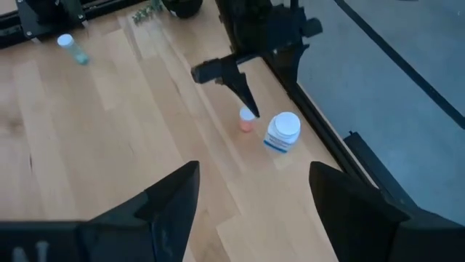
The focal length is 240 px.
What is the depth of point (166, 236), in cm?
6.9
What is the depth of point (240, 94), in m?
0.320
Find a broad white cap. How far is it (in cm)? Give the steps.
Location: (286, 120)
Endpoints: (275, 124), (300, 124)
Size in the image = 300 − 275 = 25 px
Actual size ≈ 3.9 cm
Distance from the camera = focal length × actual size / size in the image = 240 × 3.9 / 25 = 37.4 cm
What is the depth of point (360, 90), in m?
1.509
